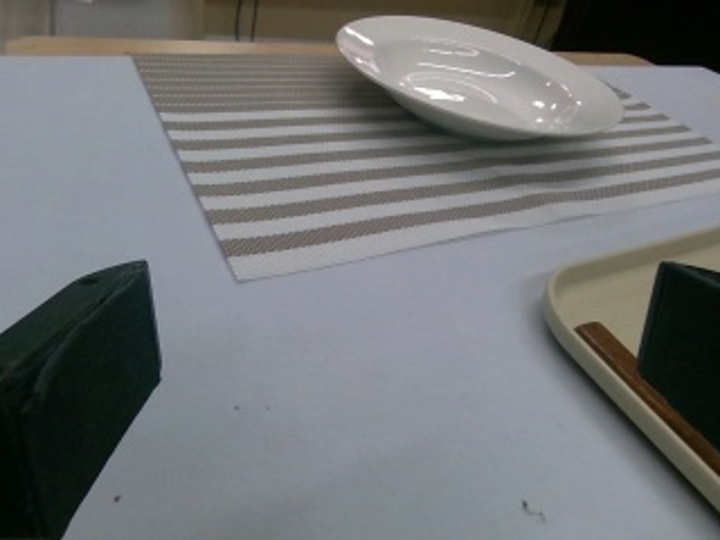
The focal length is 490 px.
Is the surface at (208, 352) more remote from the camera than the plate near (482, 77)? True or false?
False

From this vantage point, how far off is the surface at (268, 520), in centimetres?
Approx. 13.4cm

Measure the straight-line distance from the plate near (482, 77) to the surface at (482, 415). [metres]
Approx. 0.331m

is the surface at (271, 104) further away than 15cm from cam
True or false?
True

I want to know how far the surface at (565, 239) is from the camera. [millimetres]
Approx. 270mm

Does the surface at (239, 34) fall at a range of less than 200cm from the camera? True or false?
True

